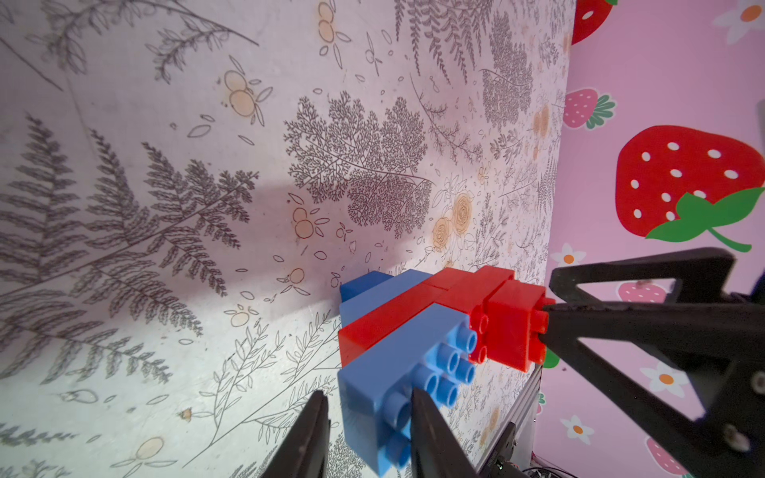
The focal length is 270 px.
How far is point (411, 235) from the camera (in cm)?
21.9
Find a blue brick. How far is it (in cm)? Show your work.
Location: (418, 357)
Endpoints: (349, 446), (458, 311)
Size in the image = √((458 - 349)² + (446 - 311)²) = 174 px
Physical size ≈ 6.4 cm
Distance from the camera = focal length × physical size / size in the image = 270 × 6.4 / 174 = 9.9 cm
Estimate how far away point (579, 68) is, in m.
0.51
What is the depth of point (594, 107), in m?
0.51
